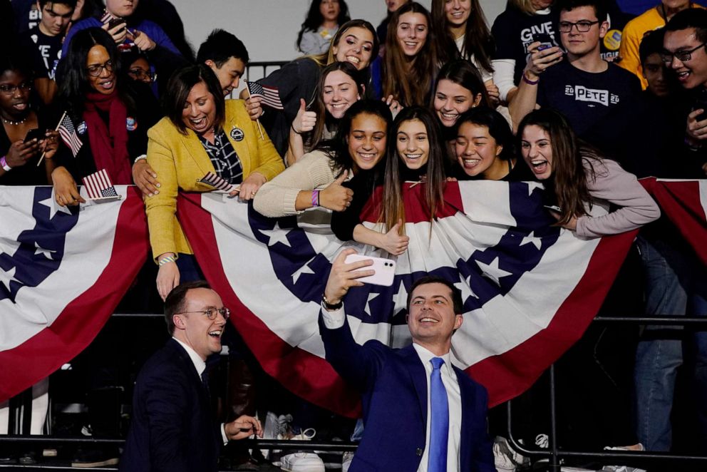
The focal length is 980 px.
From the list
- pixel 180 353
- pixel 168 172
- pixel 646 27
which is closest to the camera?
pixel 180 353

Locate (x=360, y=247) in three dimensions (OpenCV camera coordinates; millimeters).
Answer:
(35, 60, 5004)

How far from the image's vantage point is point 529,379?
16.1 feet

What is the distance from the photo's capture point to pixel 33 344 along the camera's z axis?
5.16m

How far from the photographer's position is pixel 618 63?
6422 mm

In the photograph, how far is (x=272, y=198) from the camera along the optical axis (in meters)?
4.89

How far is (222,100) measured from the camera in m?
5.23

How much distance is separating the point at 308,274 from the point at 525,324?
3.72ft

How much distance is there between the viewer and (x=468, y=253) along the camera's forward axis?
493cm

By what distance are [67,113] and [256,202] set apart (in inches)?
51.3

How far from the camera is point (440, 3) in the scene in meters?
6.11

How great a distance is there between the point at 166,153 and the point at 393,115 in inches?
53.8

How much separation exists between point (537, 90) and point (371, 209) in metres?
1.36

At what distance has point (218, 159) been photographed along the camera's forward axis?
5203 mm

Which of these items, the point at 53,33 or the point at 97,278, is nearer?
the point at 97,278

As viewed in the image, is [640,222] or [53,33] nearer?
[640,222]

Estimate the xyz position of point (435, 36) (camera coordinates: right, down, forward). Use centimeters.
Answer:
(50, -122, 595)

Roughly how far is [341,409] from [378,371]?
2.88 ft

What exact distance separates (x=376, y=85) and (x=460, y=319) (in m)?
1.96

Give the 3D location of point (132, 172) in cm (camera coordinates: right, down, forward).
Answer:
(-122, -35, 537)

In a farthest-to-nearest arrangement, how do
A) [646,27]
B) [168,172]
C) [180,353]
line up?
[646,27], [168,172], [180,353]

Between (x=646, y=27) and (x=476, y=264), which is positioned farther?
(x=646, y=27)

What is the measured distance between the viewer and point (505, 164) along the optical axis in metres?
5.20
